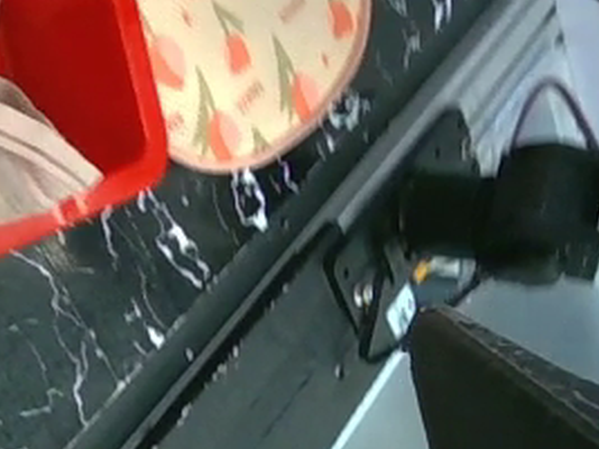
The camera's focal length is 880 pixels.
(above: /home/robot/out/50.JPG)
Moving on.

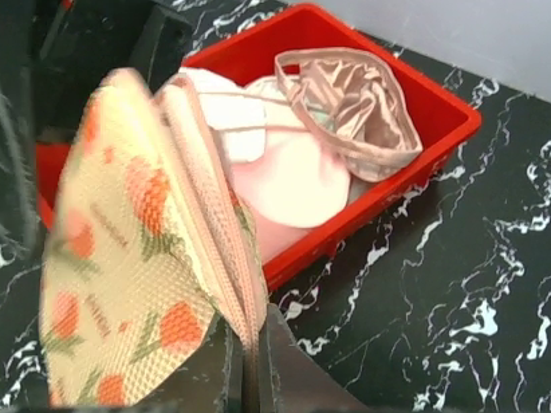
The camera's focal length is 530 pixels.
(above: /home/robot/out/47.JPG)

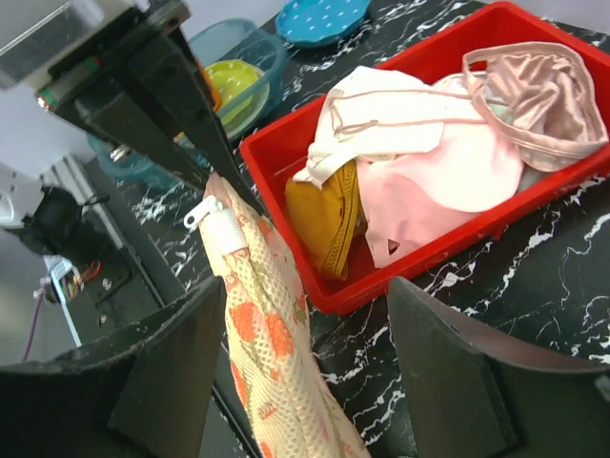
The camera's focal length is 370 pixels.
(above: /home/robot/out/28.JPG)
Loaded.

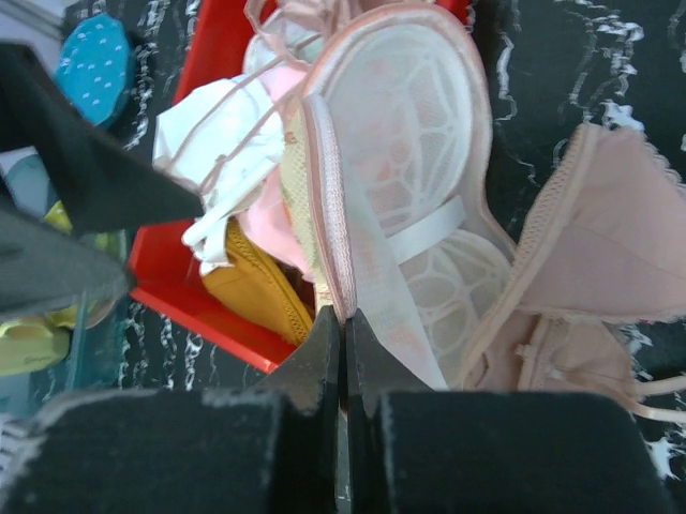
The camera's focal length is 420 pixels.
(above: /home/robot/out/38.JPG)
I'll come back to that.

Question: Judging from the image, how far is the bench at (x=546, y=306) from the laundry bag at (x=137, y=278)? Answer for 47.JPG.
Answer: About 48.5 cm

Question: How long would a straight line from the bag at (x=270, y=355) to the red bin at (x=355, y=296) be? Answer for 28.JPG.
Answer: About 20.5 cm

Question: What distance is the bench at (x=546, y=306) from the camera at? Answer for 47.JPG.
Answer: About 53.2 cm

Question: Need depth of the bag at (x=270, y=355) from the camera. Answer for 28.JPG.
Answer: About 18.0 cm

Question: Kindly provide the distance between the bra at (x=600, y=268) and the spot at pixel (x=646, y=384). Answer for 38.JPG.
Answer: About 8.9 cm

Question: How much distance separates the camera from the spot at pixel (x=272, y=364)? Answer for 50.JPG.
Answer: About 54.7 cm

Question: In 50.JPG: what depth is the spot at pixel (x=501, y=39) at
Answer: About 77.1 cm

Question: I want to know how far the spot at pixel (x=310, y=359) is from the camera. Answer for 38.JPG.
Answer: About 9.6 cm

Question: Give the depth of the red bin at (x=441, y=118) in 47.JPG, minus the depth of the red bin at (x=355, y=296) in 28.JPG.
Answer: 23.3 cm

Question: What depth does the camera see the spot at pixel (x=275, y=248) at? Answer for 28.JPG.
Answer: About 21.8 cm

